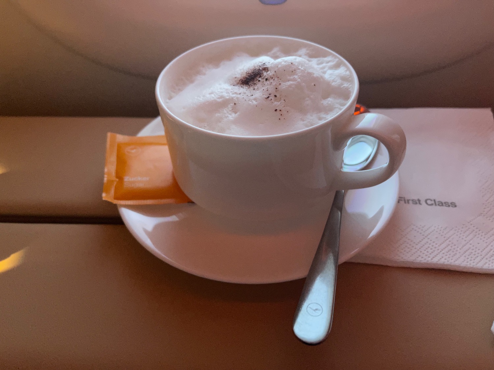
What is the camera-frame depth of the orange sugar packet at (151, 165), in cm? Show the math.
Edge pixels: (102, 198), (189, 199)
Actual size across the line of sight ≈ 4.5 cm
Apparent size = √((189 - 102)² + (199 - 198)²) = 87 px
Focal length ≈ 400 px
Distance = focal length · actual size / apparent size = 400 · 4.5 / 87 = 20.7 cm
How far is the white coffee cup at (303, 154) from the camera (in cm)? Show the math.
Edge pixels: (164, 132), (404, 132)
Actual size across the line of sight ≈ 9.6 cm
Apparent size = 404 - 164 = 240 px
Distance = focal length · actual size / apparent size = 400 · 9.6 / 240 = 16.0 cm
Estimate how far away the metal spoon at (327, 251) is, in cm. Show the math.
Edge pixels: (360, 134), (306, 342)
Actual size across the line of sight ≈ 8.1 cm
Apparent size = √((360 - 306)² + (342 - 134)²) = 215 px
Distance = focal length · actual size / apparent size = 400 · 8.1 / 215 = 15.1 cm
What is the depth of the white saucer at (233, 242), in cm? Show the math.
Edge pixels: (123, 223), (398, 191)
Actual size across the line of sight ≈ 12.2 cm
Apparent size = √((398 - 123)² + (223 - 191)²) = 277 px
Distance = focal length · actual size / apparent size = 400 · 12.2 / 277 = 17.6 cm
